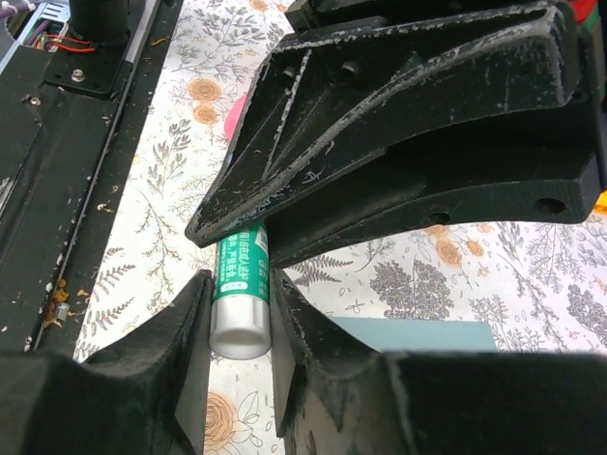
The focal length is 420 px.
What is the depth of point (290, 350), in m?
0.084
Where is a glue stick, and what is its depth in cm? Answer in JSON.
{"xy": [240, 312], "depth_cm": 12.5}
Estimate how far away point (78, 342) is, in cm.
31.9
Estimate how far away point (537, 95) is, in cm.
9.7
